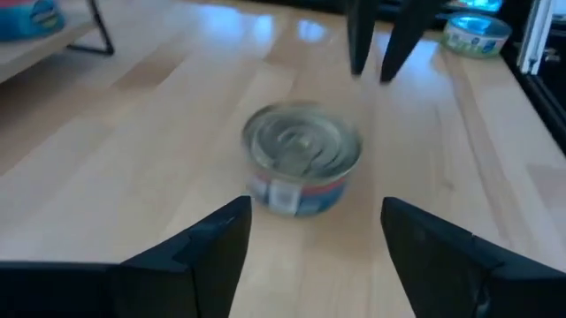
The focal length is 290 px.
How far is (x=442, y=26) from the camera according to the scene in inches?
17.88

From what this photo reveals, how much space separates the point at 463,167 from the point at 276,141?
0.576 ft

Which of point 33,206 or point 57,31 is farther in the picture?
point 57,31

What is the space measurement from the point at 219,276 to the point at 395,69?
0.499ft

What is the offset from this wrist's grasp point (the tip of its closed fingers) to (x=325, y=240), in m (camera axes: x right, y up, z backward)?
(0.017, -0.036, -0.088)

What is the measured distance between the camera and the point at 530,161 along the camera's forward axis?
0.267 metres

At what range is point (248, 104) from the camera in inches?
11.67

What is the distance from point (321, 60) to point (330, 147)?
205 mm

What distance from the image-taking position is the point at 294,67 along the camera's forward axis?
353 mm

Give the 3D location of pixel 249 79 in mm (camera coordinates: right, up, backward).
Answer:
(-41, 95, -329)

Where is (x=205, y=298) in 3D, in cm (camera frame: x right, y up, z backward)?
(-1.8, -3.1, -6.5)

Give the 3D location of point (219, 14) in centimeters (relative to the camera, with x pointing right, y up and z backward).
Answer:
(-10.4, 23.2, -44.9)

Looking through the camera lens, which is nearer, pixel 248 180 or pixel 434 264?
pixel 434 264

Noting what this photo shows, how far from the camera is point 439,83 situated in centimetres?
35.1

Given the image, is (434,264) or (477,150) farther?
(477,150)

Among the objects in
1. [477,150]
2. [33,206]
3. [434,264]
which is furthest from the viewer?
[477,150]

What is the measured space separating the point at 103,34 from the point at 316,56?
0.825 feet

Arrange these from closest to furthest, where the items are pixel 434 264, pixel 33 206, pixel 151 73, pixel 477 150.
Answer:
1. pixel 434 264
2. pixel 33 206
3. pixel 477 150
4. pixel 151 73

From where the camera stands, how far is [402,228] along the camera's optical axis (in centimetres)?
8.6

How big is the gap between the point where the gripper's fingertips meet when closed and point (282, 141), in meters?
0.101

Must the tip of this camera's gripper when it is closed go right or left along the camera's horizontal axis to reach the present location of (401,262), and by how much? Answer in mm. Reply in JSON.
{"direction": "right", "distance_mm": 25}

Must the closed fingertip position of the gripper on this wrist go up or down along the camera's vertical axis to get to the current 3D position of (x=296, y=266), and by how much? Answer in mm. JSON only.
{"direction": "down", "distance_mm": 48}

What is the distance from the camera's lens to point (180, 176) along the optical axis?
0.745 feet

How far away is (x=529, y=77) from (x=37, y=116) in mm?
564

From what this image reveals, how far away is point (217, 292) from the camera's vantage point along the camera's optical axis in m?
0.074

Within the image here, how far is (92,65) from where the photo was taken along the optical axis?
0.326 meters

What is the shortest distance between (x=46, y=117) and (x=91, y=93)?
48 mm
